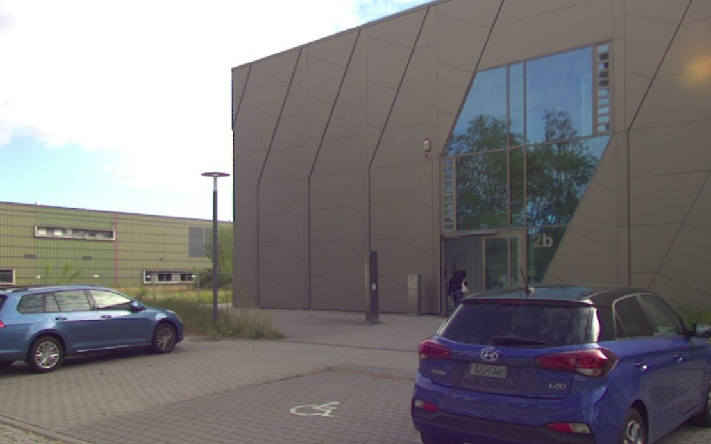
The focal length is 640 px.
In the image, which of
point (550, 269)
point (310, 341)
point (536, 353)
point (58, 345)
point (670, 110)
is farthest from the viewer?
point (550, 269)

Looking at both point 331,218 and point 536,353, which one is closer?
point 536,353

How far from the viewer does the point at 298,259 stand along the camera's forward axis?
24239mm

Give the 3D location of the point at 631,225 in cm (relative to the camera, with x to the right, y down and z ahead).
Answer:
(711, 13, 1746)

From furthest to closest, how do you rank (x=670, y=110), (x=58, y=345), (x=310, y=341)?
1. (x=670, y=110)
2. (x=310, y=341)
3. (x=58, y=345)

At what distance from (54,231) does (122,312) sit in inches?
2781

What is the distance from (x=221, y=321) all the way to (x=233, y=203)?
10611 mm

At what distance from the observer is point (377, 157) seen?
2240 cm

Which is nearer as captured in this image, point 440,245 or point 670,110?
point 670,110

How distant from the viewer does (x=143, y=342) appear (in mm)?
12179

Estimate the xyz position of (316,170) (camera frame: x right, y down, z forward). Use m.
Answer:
(-1.49, -1.84, 23.93)

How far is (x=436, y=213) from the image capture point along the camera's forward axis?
821 inches

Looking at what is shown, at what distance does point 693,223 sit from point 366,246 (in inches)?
386

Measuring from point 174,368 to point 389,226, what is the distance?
1216cm

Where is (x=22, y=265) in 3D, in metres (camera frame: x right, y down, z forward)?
(-38.80, 4.87, 71.09)

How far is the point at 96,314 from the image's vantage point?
11.4 m

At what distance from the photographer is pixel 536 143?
19.2m

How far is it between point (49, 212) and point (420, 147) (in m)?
65.7

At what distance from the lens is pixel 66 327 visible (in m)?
10.8

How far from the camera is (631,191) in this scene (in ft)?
57.5

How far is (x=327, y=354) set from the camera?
40.1ft

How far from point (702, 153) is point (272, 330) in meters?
11.3

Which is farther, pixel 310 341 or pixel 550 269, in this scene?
pixel 550 269
